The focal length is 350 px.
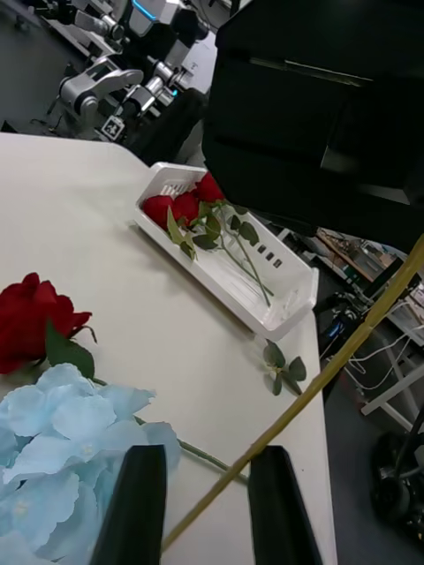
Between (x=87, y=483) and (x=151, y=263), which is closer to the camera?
(x=87, y=483)

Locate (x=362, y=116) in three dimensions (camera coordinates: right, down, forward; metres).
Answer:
(0.041, -0.044, 0.091)

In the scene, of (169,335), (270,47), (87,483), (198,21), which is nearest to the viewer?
(270,47)

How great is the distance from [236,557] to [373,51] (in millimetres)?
364

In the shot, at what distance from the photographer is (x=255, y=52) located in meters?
0.10

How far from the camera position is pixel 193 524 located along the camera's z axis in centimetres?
29.4

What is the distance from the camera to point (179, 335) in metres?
0.48

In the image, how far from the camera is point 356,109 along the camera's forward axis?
9.2cm

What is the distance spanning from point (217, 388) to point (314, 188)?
0.37 m

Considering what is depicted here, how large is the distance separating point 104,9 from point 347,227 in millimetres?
6957

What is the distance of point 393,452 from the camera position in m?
2.00

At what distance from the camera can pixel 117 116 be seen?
1.80m

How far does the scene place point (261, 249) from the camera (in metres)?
0.82

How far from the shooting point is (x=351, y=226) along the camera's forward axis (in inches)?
4.76

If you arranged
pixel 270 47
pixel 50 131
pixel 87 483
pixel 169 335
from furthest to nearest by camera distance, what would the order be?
1. pixel 50 131
2. pixel 169 335
3. pixel 87 483
4. pixel 270 47

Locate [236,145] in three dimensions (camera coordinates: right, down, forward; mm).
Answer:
(9, -48, 119)

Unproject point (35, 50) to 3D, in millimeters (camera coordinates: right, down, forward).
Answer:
(-2108, -2815, 4144)

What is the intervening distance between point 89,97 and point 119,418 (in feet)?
6.58

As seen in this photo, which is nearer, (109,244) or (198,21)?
(109,244)

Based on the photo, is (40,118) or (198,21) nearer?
(198,21)

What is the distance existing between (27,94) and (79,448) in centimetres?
363.7

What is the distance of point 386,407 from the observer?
8.143 feet

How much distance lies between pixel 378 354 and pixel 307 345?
340.2cm
